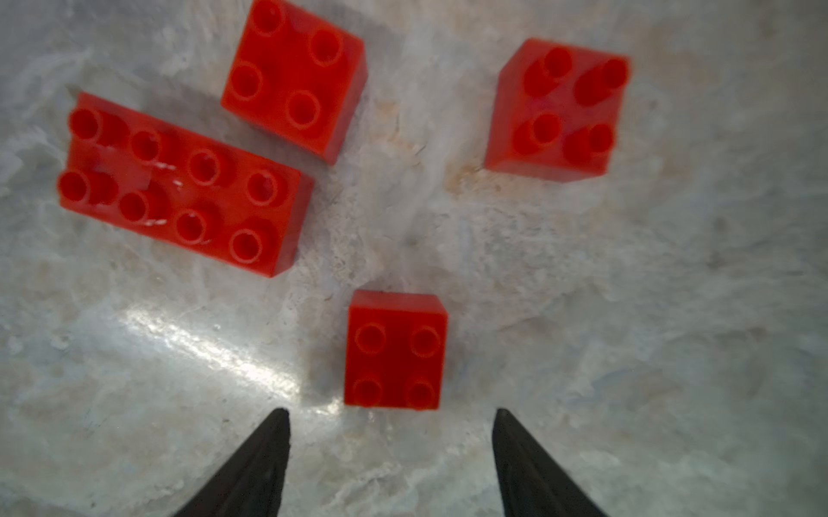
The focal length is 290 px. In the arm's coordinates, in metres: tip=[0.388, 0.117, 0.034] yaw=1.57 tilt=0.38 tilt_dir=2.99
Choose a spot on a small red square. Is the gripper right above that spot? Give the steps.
Small red square: pixel (396, 349)
Going straight down, the gripper lands at: (395, 389)
Error right in the image ≈ -0.001 m
Error up in the image ≈ 0.025 m
Image right, in the arm's axes = (cos(yaw), sin(yaw)) = (cos(1.57), sin(1.57)) = (0.001, 1.000)
Image up, in the arm's axes = (-sin(yaw), cos(yaw)) = (-1.000, 0.001)
Move = error right · image right + error up · image up = -0.001 · (0.001, 1.000) + 0.025 · (-1.000, 0.001) = (-0.025, -0.001) m
Goal = tip + move = (0.388, 0.117) + (-0.025, -0.001) = (0.363, 0.116) m
Distance to move = √((-0.025)² + (-0.001)²) = 0.025 m
Lined up (within 0.02 m)? 0.025 ≥ 0.02, so no
